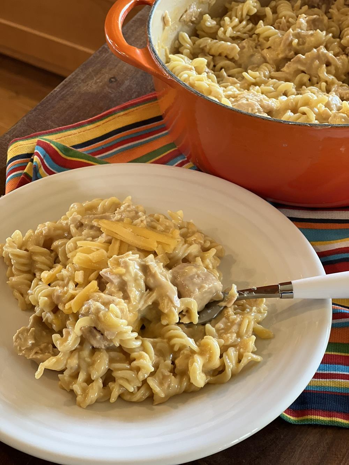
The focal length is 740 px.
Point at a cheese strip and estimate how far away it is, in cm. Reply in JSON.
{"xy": [139, 231], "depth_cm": 52.6}
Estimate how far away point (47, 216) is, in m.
0.587
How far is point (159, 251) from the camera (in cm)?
52.3
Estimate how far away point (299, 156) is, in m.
0.540
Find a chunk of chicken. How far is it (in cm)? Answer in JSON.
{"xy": [196, 283], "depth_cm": 50.5}
